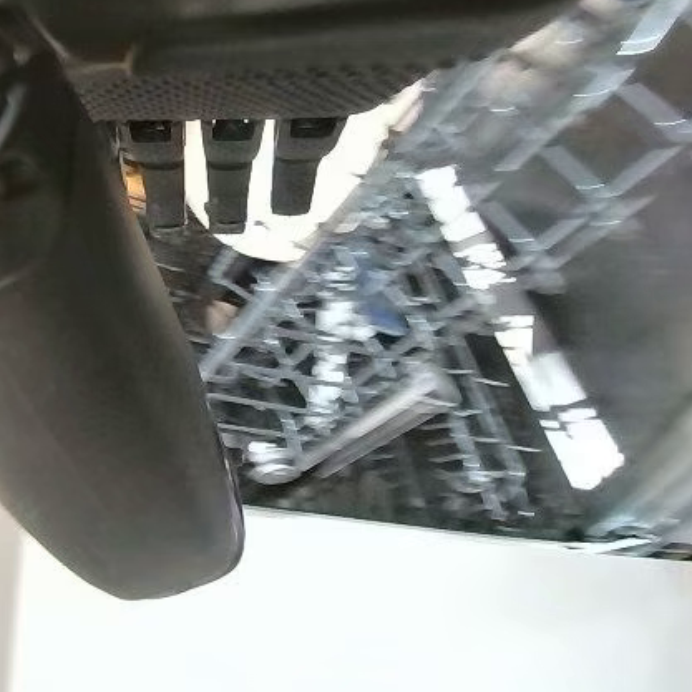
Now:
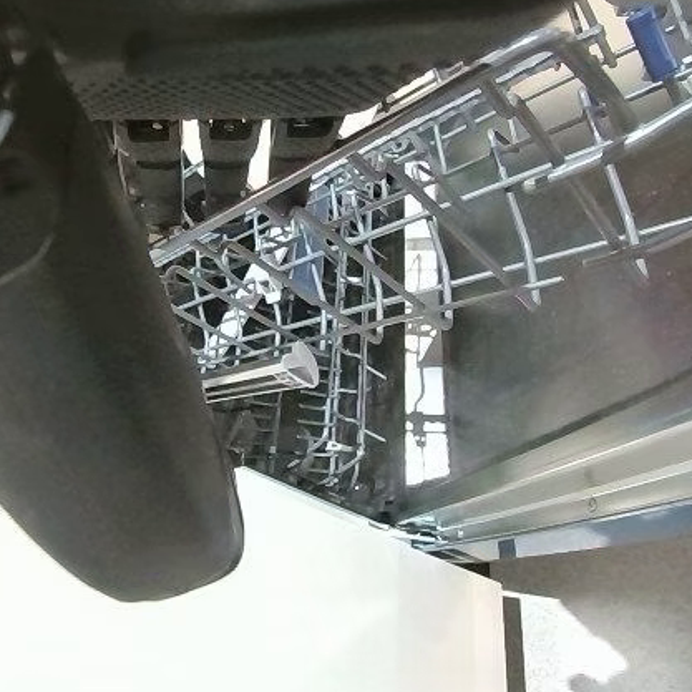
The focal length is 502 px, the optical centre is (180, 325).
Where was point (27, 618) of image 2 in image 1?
out of view
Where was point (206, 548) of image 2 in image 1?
on the gripper
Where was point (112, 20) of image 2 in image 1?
on the gripper
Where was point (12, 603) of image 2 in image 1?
out of view
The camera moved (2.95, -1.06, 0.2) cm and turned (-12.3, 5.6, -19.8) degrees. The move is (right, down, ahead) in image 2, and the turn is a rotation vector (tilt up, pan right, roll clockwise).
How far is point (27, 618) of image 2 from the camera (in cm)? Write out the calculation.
In image 1: out of view, so can't triangulate
Depth: about 27.5 cm
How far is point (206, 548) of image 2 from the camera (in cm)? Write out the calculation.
In image 1: it moves with the camera, so can't triangulate
Depth: about 11.8 cm
